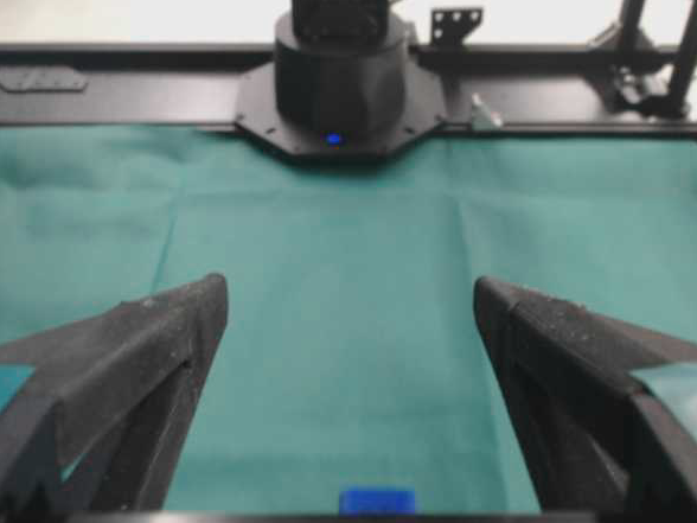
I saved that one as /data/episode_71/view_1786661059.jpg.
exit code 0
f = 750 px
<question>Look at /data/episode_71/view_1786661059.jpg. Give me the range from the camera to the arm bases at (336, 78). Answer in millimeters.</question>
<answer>roughly 652 millimeters</answer>
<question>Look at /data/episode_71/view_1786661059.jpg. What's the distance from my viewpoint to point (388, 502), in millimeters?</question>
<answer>roughly 391 millimeters</answer>
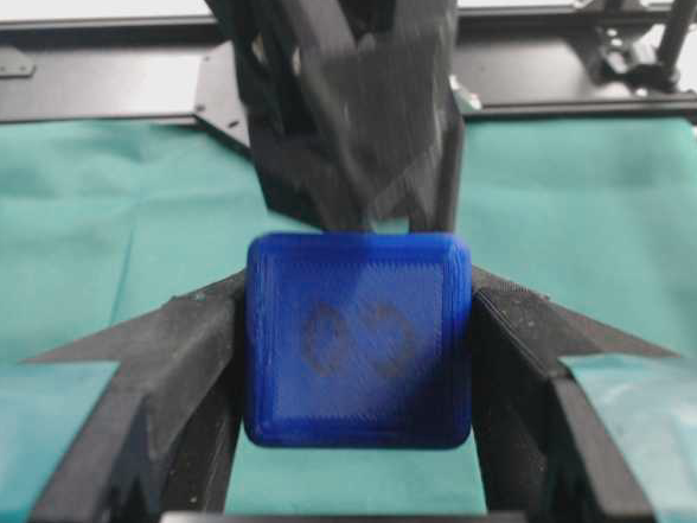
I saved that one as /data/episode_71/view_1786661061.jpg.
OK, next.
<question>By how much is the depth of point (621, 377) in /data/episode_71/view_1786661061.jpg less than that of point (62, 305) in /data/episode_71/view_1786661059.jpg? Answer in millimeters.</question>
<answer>452 millimeters</answer>
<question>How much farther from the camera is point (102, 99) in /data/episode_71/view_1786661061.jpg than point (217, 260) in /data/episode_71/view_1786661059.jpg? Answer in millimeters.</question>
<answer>118 millimeters</answer>
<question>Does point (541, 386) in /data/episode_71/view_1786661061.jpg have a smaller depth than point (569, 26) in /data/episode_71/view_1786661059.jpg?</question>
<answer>yes</answer>
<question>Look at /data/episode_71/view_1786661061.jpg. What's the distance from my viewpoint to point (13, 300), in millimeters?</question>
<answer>roughly 539 millimeters</answer>
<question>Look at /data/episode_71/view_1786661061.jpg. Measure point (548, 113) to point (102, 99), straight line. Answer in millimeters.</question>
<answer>roughly 409 millimeters</answer>
